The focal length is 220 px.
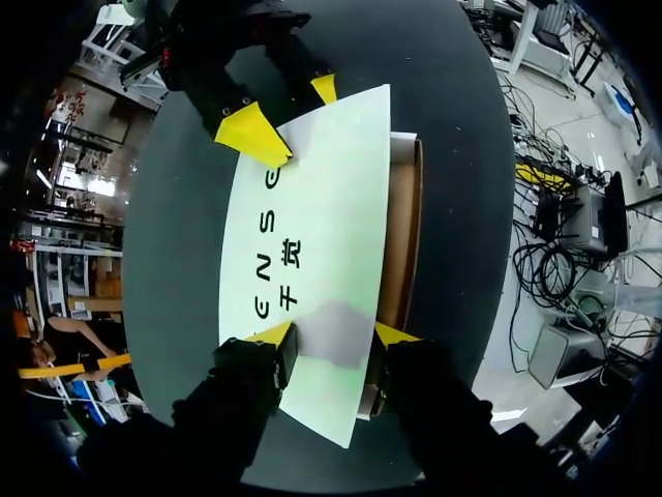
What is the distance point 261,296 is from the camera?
0.428 ft

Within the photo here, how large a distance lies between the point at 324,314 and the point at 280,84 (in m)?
0.26

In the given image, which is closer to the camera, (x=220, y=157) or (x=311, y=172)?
(x=311, y=172)

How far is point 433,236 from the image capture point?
0.494 ft

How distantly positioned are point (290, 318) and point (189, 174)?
26.2 cm

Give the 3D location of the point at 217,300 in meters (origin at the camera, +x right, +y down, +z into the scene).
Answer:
(-0.128, 0.064, 0.214)

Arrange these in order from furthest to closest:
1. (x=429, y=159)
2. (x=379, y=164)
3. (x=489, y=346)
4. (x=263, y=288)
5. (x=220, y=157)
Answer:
(x=489, y=346) > (x=220, y=157) > (x=429, y=159) > (x=263, y=288) > (x=379, y=164)

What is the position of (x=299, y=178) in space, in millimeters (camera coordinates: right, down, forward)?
(-17, -33, 109)

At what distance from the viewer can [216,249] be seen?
0.22 meters

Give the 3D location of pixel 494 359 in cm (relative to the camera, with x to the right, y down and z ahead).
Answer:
(67.1, 48.3, 61.9)

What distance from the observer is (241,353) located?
0.07m

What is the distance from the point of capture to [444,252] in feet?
0.48

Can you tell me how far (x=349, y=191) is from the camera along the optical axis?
0.290 ft

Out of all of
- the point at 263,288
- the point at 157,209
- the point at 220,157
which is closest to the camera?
the point at 263,288

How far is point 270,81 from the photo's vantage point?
215 mm

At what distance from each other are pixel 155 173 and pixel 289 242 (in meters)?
0.39

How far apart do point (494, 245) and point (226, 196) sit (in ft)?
0.86

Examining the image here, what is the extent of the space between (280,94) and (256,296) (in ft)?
0.72

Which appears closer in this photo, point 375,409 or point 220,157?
point 375,409

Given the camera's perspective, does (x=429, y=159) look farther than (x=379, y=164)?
Yes

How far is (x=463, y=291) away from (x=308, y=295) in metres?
0.12

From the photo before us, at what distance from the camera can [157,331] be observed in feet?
0.88

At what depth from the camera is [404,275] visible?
15.2cm
